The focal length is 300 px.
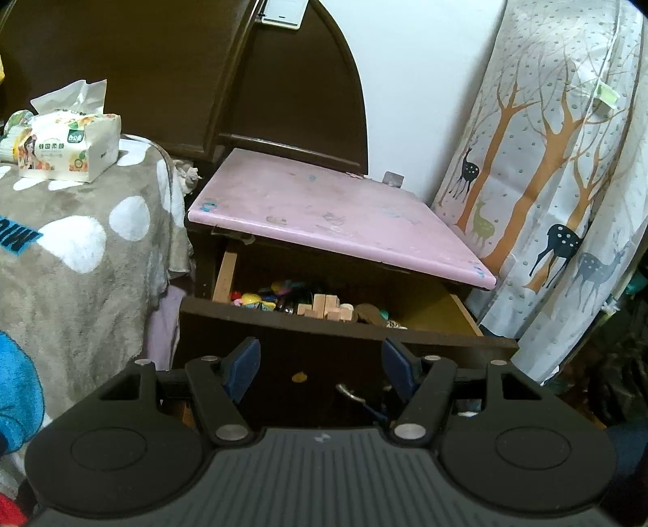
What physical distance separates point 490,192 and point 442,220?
0.535ft

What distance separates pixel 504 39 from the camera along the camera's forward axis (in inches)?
16.74

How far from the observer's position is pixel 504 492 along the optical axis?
0.117 feet

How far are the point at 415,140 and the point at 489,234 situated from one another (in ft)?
1.141

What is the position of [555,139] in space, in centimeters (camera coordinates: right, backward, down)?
(38.2, -35.1, -21.1)

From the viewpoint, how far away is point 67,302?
18.0 cm

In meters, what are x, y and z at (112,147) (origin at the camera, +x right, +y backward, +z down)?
(-0.273, -0.303, -0.158)

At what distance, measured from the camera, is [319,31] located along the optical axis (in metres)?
0.498

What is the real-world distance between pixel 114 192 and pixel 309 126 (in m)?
0.468

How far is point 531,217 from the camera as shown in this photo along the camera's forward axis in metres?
0.412

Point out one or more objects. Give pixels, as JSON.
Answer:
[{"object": "tissue pack", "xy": [65, 146]}, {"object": "drawer", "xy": [344, 344]}]

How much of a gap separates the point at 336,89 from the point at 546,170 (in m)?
0.458

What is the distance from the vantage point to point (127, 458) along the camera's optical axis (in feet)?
0.141

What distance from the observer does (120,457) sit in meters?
0.043

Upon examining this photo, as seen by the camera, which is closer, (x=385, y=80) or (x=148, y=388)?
(x=148, y=388)

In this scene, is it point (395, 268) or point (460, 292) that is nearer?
point (395, 268)

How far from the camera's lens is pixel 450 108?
25.70 inches

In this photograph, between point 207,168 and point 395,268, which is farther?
point 207,168
